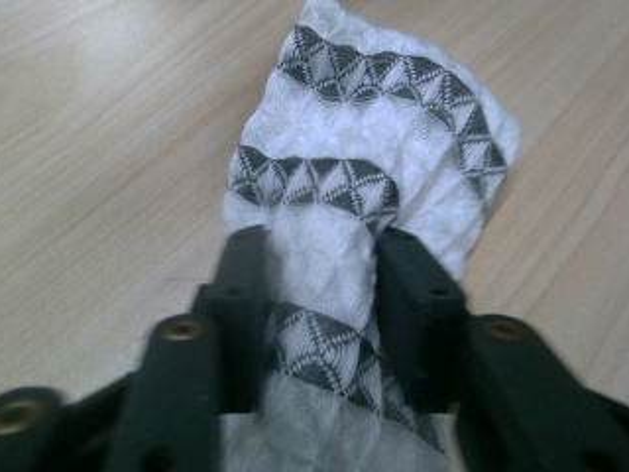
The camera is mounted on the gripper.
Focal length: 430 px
Subtracting the depth of point (x=128, y=413) from that of point (x=612, y=187) gives 9.1 centimeters.
Measured point to point, point (x=254, y=246) and point (x=612, y=187) are 12.0 centimeters apart.
The Euclidean distance from point (x=128, y=413) to point (x=329, y=213) measures 6.0 centimeters.
Relative to the camera, point (x=541, y=71) sits at a depth of 16.3 centimeters.
Point (x=254, y=246) is at a depth of 9.1 centimeters.
From where the picture was taken, point (x=329, y=213) is about 9.8 centimeters away.
